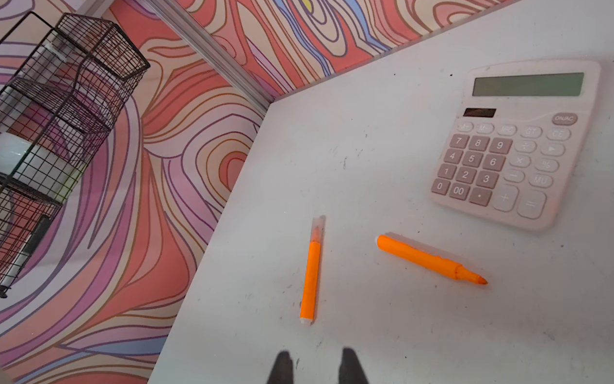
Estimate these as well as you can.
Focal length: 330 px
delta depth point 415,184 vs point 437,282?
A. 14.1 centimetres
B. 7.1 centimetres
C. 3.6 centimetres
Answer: B
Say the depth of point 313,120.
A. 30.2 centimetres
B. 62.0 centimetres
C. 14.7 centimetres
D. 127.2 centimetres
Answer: B
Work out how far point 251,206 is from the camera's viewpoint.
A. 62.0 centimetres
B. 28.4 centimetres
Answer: A
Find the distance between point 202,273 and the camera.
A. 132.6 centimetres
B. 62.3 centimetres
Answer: B
